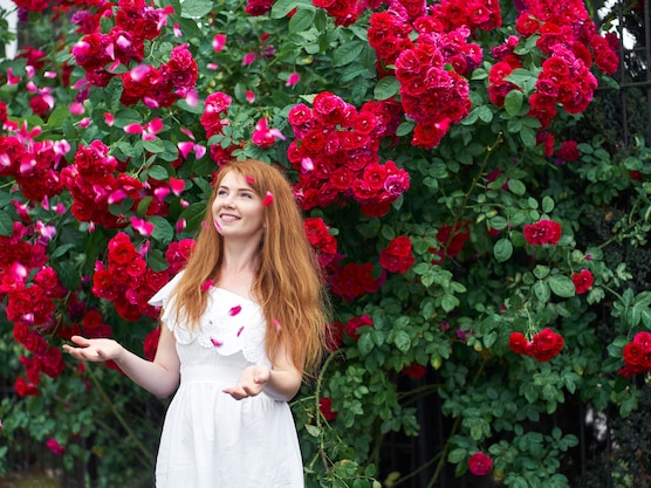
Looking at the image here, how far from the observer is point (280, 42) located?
156 inches

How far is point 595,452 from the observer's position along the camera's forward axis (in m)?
3.86

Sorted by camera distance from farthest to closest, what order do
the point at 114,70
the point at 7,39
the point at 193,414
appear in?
the point at 7,39, the point at 114,70, the point at 193,414

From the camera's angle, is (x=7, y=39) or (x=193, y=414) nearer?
(x=193, y=414)

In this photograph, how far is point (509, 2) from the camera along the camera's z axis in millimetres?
3754

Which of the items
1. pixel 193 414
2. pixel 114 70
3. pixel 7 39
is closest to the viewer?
pixel 193 414

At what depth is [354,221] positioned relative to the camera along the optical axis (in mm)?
3585

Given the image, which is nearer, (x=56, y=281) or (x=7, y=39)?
(x=56, y=281)

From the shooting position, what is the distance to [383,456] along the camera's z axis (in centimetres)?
444

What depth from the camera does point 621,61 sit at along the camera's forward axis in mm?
3718

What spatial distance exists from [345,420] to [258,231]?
2.92ft

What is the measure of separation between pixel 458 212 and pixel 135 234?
1.02m

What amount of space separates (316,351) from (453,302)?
0.73 metres

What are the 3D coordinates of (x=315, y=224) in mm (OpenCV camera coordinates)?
(-29, -57, 3219)

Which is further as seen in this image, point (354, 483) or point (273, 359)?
point (354, 483)

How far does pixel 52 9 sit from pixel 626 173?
9.13ft

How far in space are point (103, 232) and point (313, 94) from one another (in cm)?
82

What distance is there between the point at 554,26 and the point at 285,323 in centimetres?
129

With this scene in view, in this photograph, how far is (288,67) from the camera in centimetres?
401

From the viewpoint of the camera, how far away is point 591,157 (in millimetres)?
3716

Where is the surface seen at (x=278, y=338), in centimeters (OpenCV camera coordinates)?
(-12, 23, 273)

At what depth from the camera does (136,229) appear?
3.40 m

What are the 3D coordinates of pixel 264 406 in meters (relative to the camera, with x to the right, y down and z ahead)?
(-0.15, 0.40, 2.72)
